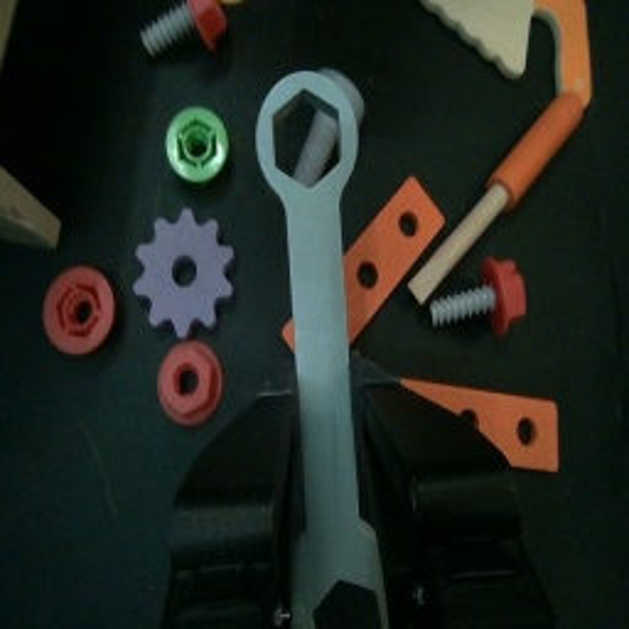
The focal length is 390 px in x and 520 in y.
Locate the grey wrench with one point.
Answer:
[315,320]

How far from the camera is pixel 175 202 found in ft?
0.577

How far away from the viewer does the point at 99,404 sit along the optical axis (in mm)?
161

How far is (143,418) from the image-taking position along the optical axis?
0.162 m

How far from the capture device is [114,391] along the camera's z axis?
0.533 feet

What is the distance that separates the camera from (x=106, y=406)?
16.2cm

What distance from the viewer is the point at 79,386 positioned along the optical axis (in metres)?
0.162

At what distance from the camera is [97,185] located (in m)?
0.174

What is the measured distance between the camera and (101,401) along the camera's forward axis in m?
0.162
